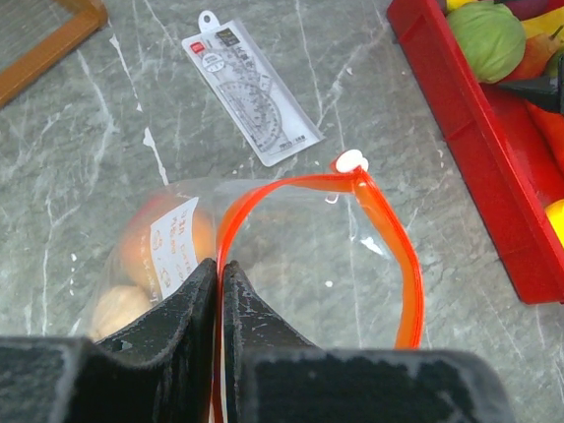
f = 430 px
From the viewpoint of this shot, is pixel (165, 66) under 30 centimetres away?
Nope.
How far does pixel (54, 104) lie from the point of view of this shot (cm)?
39 centimetres.
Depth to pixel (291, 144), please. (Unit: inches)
18 inches.
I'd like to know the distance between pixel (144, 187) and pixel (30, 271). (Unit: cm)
12 centimetres.
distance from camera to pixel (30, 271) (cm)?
34 centimetres.
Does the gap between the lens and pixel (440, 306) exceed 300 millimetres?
Yep.
